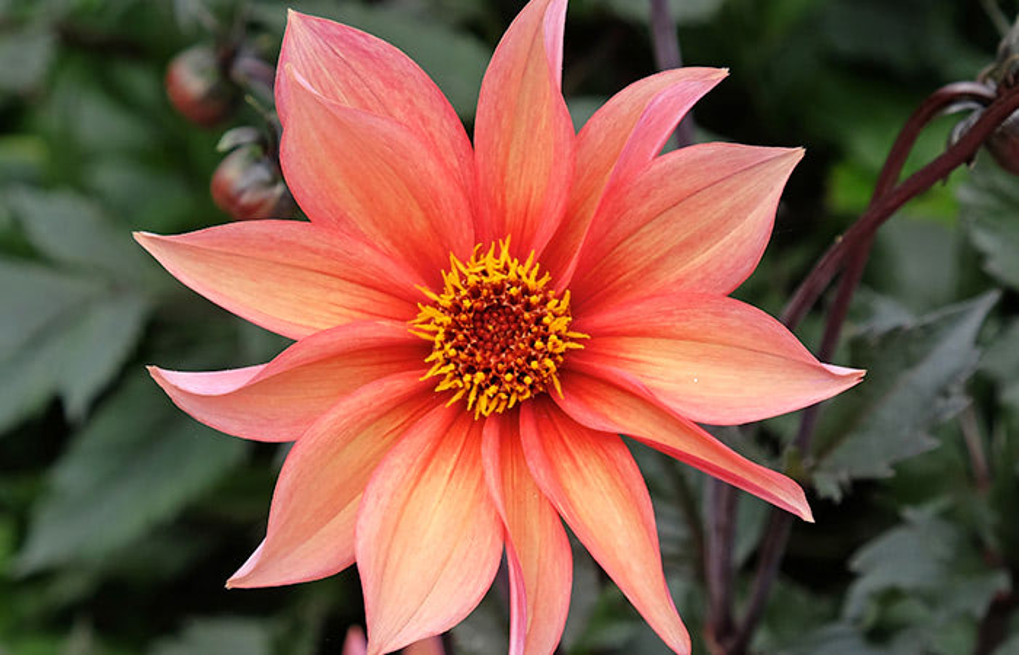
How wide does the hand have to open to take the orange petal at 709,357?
16 millimetres.
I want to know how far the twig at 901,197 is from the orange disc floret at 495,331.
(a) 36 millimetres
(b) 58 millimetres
b
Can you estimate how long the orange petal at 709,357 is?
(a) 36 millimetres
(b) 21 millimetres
a
